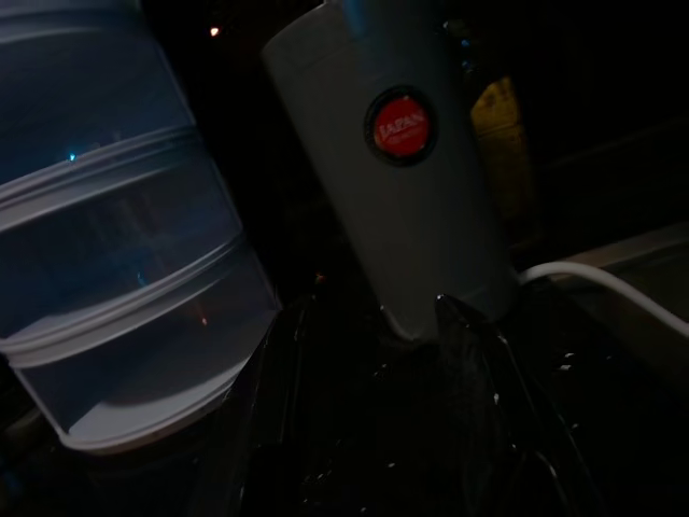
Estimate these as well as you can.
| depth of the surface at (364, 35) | 25.5 centimetres |
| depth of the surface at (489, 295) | 31.9 centimetres |
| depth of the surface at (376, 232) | 31.1 centimetres |
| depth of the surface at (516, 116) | 40.5 centimetres |
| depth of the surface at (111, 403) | 39.1 centimetres |
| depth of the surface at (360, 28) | 25.4 centimetres |
